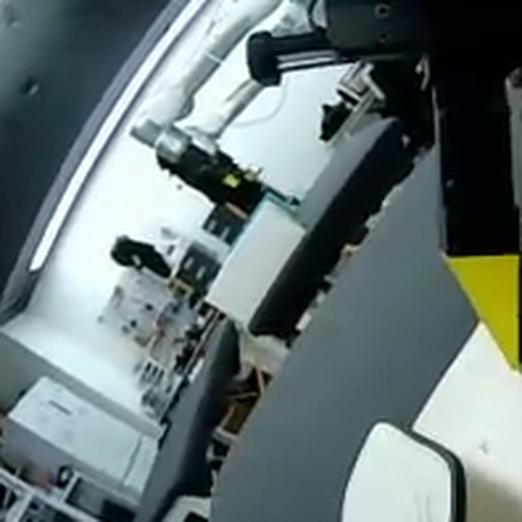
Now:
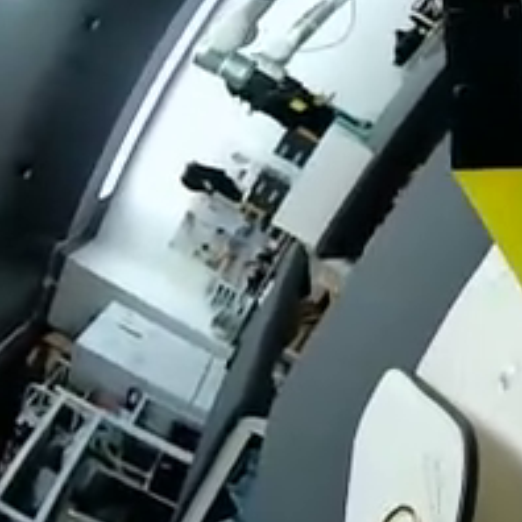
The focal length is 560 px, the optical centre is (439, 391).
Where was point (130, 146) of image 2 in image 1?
[62, 216]
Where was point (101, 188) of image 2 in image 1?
[32, 259]
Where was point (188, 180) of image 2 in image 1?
[117, 254]
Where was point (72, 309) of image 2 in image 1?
[3, 383]
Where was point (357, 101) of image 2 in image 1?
[285, 177]
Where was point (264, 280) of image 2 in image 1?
[193, 358]
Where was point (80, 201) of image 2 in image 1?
[11, 271]
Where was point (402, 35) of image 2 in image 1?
[328, 109]
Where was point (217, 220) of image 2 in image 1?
[146, 295]
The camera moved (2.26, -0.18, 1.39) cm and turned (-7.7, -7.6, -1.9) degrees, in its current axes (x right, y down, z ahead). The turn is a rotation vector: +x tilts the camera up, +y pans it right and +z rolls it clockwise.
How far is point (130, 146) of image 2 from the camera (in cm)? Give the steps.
Match in image 1: (62, 216)
Lens distortion: too large to triangulate
Estimated depth ~ 492.2 cm
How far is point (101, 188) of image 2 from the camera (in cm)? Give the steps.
Match in image 1: (32, 259)
Lens distortion: too large to triangulate
Estimated depth ~ 502.4 cm
